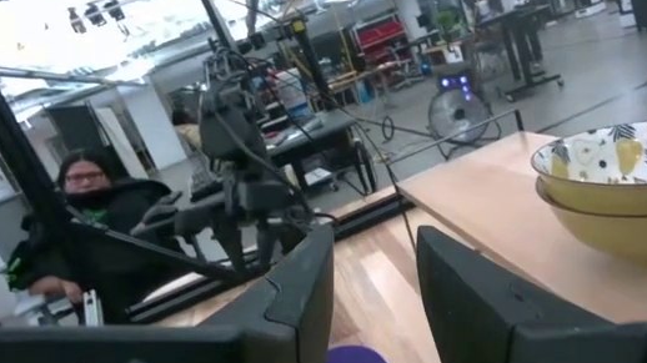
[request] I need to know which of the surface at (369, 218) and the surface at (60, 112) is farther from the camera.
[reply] The surface at (60, 112)
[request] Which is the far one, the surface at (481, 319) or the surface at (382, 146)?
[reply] The surface at (382, 146)
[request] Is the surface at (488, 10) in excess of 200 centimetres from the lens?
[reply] Yes
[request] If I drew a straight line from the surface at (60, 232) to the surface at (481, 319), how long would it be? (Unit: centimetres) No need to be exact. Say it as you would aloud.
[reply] Seventy-nine centimetres
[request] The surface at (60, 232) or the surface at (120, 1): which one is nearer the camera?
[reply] The surface at (60, 232)
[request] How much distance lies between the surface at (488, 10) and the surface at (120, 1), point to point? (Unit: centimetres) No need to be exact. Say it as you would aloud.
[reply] Three hundred eighty-five centimetres
